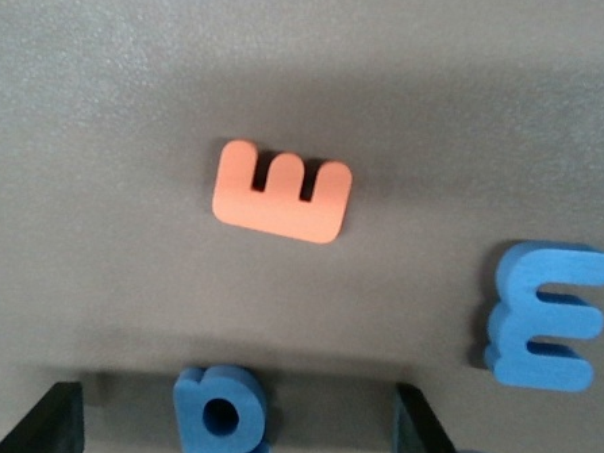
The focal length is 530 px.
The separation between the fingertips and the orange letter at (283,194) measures 78 mm.
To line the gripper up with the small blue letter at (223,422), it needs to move 3 mm left.
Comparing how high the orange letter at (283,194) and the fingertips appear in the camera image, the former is higher.
